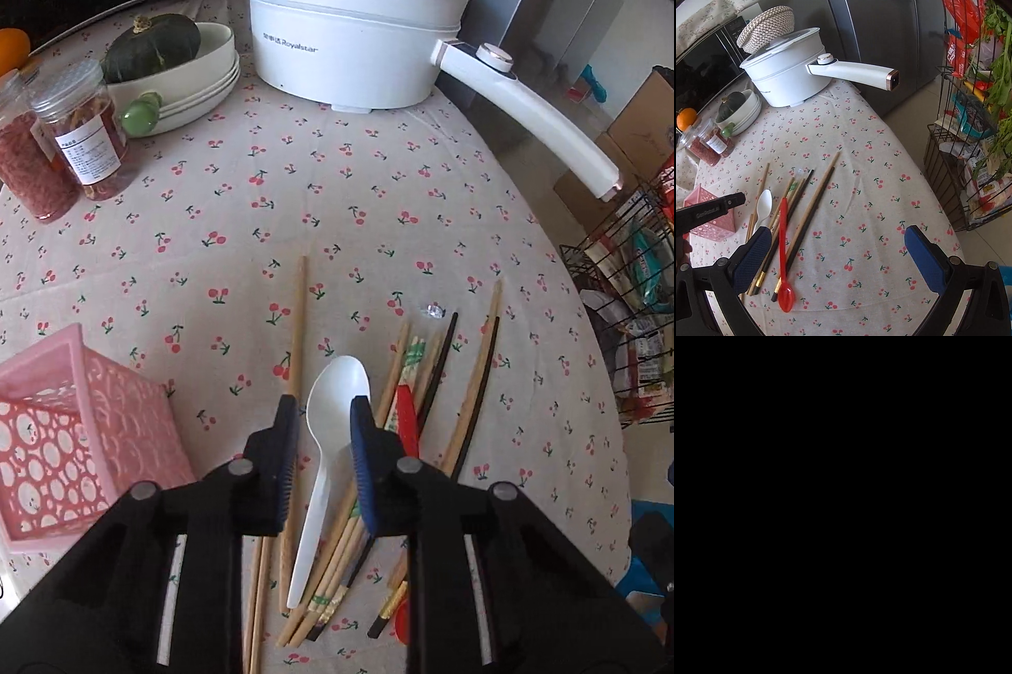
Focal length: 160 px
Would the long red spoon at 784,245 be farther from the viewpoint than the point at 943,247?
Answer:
Yep.
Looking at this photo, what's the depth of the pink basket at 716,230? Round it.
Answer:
21 cm.
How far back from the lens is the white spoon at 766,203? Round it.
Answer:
25 cm.
